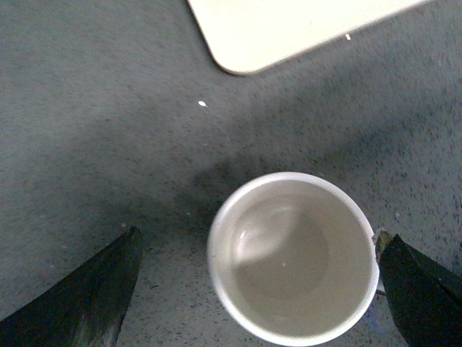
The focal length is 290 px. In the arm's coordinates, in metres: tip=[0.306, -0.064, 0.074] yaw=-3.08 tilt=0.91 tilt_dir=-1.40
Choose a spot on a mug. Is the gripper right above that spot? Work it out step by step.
Mug: at (294, 267)
Where the gripper would land: (262, 268)
Gap right in the image ≈ 0.024 m
Gap up in the image ≈ 0.001 m
Image right, in the arm's axes = (cos(yaw), sin(yaw)) = (cos(-3.08), sin(-3.08)) = (-0.998, -0.062)
Image up, in the arm's axes = (-sin(yaw), cos(yaw)) = (0.062, -0.998)
Move = gap right × image right + gap up × image up = 0.024 × (-0.998, -0.062) + 0.001 × (0.062, -0.998) = (-0.024, -0.002) m
New position = tip + move = (0.306, -0.064) + (-0.024, -0.002) = (0.282, -0.066) m
Length of the move = √((-0.024)² + (-0.002)²) = 0.024 m
Lined up (within 0.02 m)? 0.024 ≥ 0.02, so no
